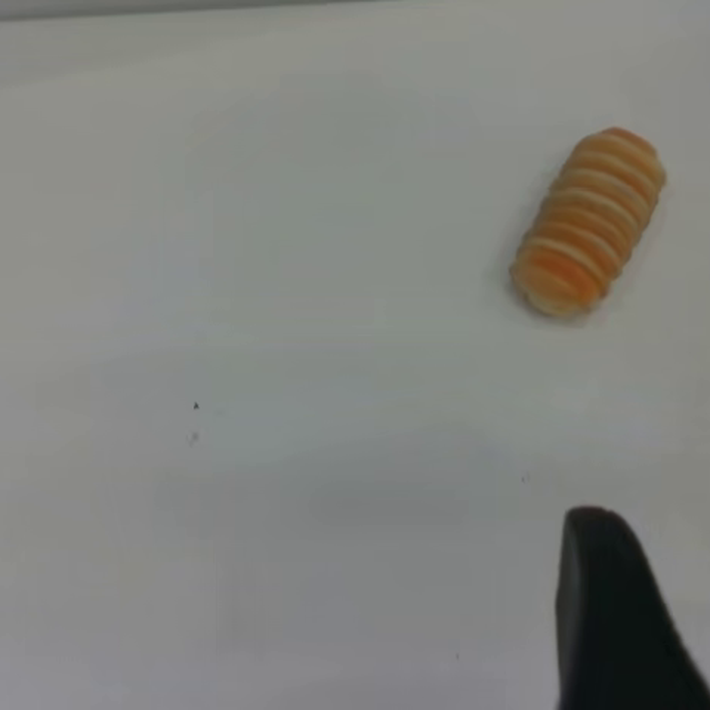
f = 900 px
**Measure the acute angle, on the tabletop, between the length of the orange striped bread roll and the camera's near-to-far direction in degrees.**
34°

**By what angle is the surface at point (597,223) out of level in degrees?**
11°

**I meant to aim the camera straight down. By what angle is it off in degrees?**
32°

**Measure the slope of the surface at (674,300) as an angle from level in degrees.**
0°

